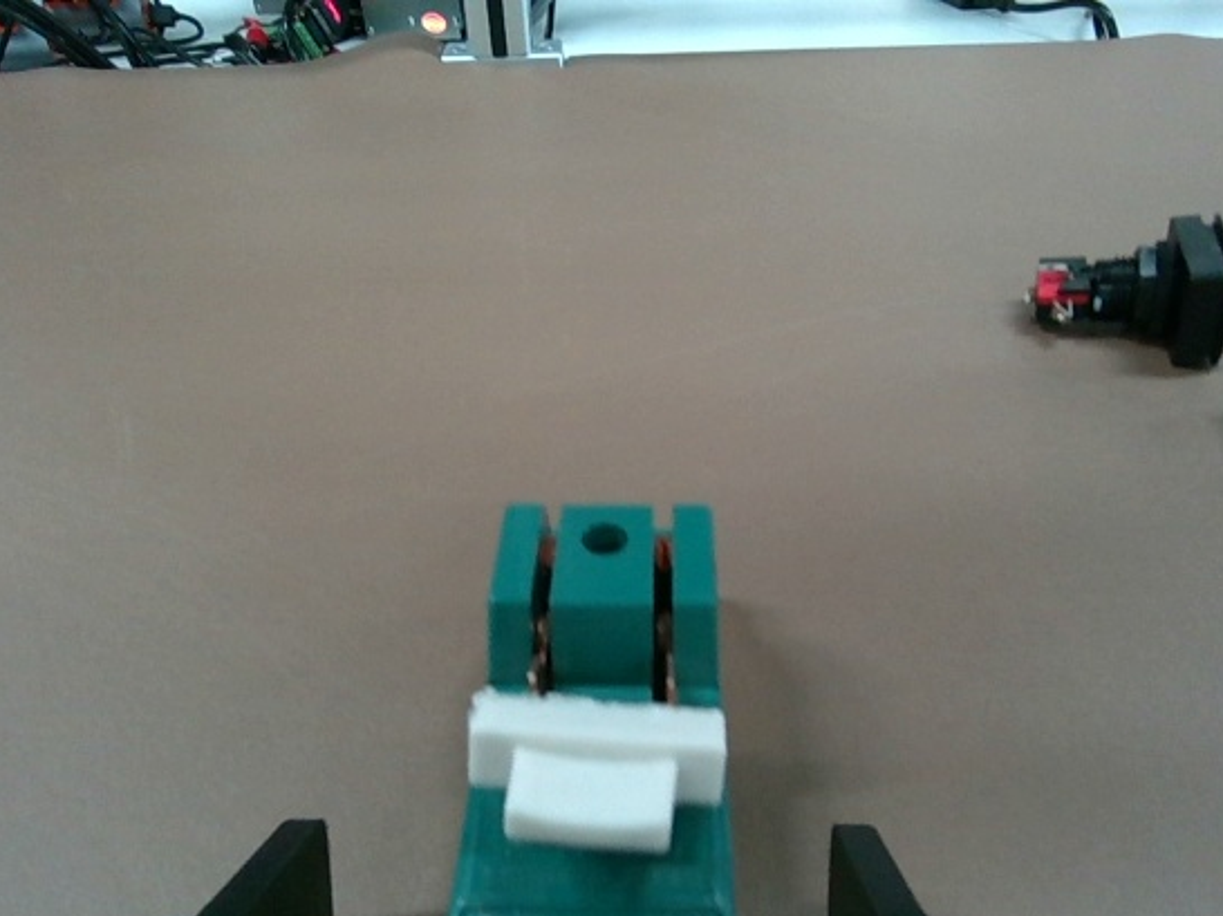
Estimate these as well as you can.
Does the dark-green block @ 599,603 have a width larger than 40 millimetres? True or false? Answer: False
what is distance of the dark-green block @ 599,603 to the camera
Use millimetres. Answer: 152 millimetres
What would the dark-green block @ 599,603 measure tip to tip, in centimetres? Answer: 3.6 centimetres
